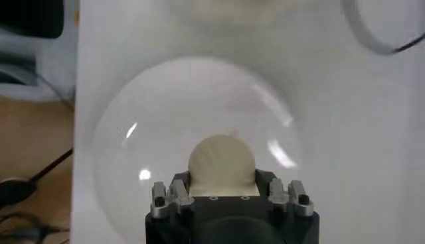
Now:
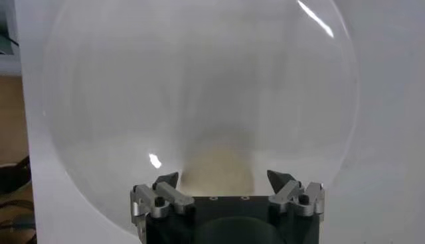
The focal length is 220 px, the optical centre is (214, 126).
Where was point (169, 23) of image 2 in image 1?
[176, 111]
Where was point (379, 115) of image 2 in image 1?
[320, 174]
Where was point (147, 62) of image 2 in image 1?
[160, 135]
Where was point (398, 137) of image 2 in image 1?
[333, 190]
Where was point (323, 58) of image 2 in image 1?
[278, 136]
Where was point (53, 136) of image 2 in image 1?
[95, 183]
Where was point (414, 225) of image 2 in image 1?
out of view
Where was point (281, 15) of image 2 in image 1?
[251, 108]
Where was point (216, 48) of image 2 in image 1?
[207, 127]
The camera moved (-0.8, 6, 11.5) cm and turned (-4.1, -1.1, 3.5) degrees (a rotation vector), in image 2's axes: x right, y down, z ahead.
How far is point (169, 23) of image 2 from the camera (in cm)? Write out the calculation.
Same point in image 1: (176, 111)
Lens distortion: small
With the camera's turn undone = (176, 111) rotated by (4.1, 1.1, -3.5) degrees = (179, 97)
Parallax in y = 97 − 23 = 74 px
Pixels from centre = 97 − 126 = -29 px
Depth = (focal length × move down − pixels from centre × move ahead) / parallax = (220 × 6 − (-29) × 11.5) / 74 = (1320 − (-333.5)) / 74 = 1653.5 / 74 = 22.3 cm
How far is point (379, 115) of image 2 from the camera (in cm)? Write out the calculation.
Same point in image 1: (320, 174)
Lens distortion: small
With the camera's turn undone = (320, 174) rotated by (4.1, 1.1, -3.5) degrees = (326, 151)
Parallax in x = 326 − 379 = -53 px
Pixels from centre = 326 − 214 = 112 px
Depth = (focal length × move right − pixels from centre × move ahead) / parallax = (220 × (-0.8) − 112 × 11.5) / (-53) = (-176 − 1288) / (-53) = -1464 / (-53) = 27.6 cm
